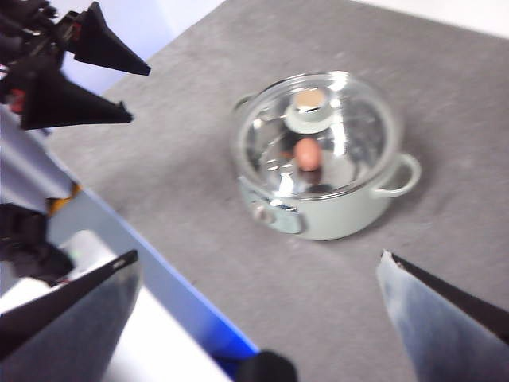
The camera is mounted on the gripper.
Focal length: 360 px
Prompt: How far off is the lid at x=345, y=127 from the egg at x=306, y=150?
Response: 101 millimeters

Prompt: what is distance of the lid to the camera
Response: 572 millimeters

Prompt: Looking at the picture, what's the actual width of the lid?
Response: 234 millimeters

